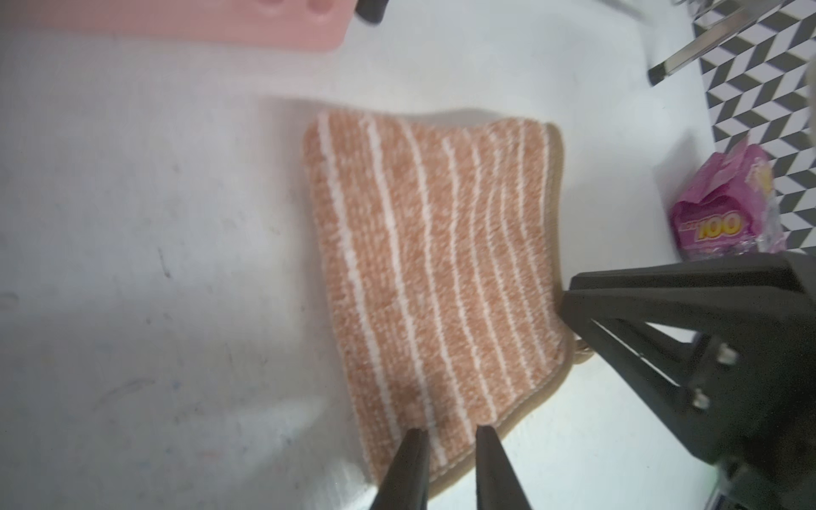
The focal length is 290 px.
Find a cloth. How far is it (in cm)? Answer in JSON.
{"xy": [432, 264], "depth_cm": 11.4}
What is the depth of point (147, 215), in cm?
8.5
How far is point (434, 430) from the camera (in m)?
0.113
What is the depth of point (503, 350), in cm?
13.4
